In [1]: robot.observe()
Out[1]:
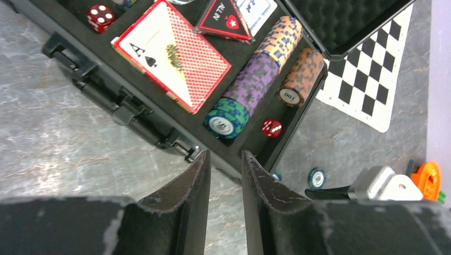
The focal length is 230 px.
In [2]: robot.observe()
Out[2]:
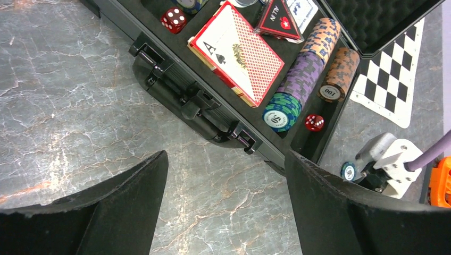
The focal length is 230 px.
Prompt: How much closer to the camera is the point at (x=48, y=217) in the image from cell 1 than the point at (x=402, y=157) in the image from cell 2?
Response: 0.172 m.

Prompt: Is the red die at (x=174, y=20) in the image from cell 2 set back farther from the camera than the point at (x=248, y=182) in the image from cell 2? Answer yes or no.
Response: No.

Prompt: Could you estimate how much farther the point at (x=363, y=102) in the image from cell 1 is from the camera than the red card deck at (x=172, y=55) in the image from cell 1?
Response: About 0.237 m.

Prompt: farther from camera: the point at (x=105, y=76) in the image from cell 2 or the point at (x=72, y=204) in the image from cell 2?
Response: The point at (x=105, y=76) in the image from cell 2.

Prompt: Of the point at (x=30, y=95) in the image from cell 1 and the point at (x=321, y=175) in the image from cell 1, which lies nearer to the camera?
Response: The point at (x=30, y=95) in the image from cell 1.

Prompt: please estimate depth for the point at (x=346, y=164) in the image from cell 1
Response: About 0.427 m.

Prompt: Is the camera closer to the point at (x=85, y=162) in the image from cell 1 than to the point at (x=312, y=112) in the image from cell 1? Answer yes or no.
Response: Yes.

